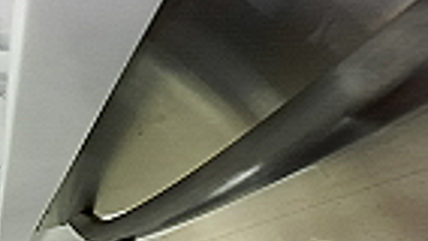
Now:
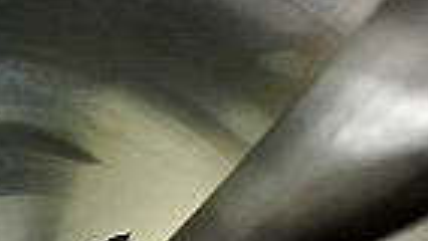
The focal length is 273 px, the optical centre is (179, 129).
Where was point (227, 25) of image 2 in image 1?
out of view
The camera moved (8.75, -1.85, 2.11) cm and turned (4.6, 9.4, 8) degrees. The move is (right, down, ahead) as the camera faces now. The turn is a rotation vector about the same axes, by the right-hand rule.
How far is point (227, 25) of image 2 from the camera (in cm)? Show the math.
Same point in image 1: out of view, so can't triangulate
Estimated depth ≈ 14.5 cm
